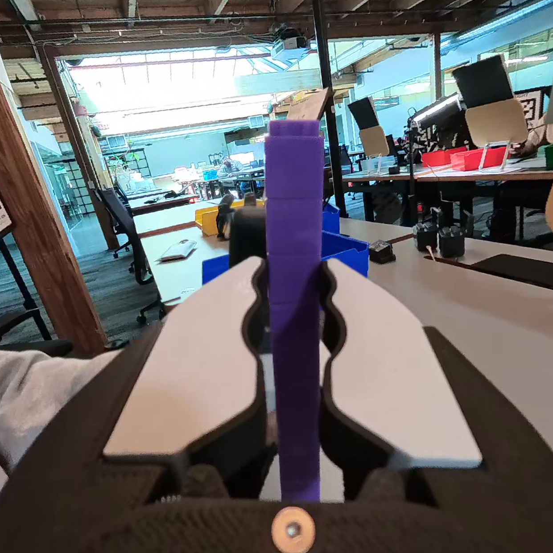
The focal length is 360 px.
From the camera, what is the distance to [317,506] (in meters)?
0.053

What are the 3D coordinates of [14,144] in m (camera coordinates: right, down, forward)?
(-1.094, -0.557, 1.594)

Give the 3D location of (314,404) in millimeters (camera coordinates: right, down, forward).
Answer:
(17, 54, 149)

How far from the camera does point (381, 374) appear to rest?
0.079 metres

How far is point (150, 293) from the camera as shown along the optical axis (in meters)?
3.550

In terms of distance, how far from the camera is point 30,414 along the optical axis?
1.120 feet

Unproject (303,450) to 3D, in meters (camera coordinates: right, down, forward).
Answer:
(0.013, 0.077, 0.157)

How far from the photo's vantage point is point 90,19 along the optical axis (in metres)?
4.916

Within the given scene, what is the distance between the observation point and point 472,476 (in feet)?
0.195

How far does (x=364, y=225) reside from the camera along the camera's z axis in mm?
1252

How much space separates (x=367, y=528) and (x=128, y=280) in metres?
4.454

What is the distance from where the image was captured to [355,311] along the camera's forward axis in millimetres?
100

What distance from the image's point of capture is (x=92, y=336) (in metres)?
1.892

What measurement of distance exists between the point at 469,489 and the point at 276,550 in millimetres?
34
